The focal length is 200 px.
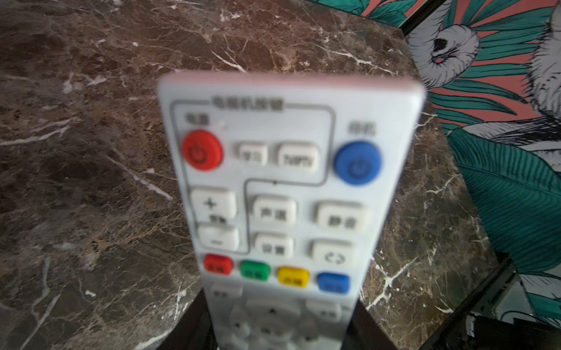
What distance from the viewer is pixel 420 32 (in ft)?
2.20

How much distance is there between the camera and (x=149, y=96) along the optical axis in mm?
265

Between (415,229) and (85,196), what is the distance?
555mm

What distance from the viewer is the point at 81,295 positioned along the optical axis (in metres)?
0.19

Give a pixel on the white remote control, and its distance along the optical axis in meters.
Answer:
[288, 187], 0.042 meters

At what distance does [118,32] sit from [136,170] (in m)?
0.19

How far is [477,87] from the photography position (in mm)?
569

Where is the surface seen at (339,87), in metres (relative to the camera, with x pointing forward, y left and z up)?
(0.033, -0.011, 0.013)

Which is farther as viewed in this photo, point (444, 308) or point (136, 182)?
point (444, 308)

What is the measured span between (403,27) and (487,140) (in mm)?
433

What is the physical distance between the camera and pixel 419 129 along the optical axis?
535 millimetres

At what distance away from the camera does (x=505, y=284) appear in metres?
0.49

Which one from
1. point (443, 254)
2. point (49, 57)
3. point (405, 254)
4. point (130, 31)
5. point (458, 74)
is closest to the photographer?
point (49, 57)

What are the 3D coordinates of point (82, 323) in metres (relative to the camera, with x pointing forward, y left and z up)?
(0.186, 0.182, -0.138)

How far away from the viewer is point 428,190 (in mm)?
476

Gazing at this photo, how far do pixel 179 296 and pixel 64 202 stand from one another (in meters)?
0.15

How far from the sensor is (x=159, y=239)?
229mm

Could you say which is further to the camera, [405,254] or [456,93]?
[456,93]
